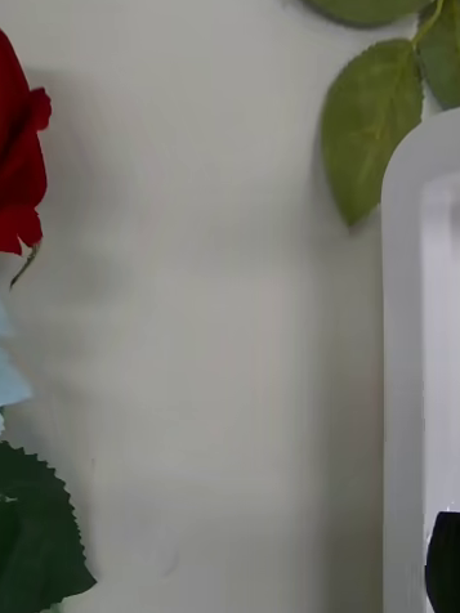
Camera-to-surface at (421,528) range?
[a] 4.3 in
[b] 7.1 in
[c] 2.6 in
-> [b] 7.1 in
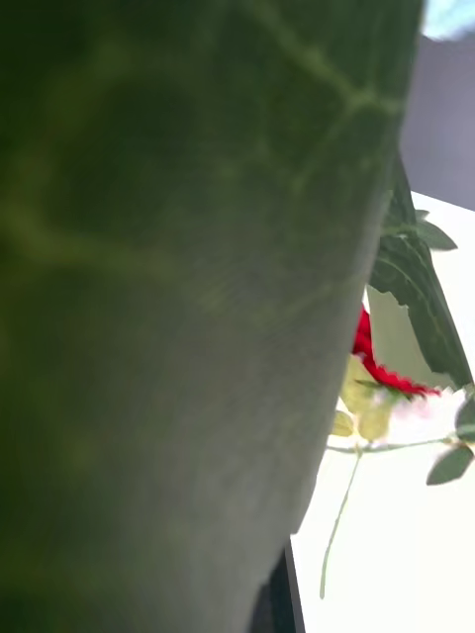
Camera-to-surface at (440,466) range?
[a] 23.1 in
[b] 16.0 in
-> [b] 16.0 in
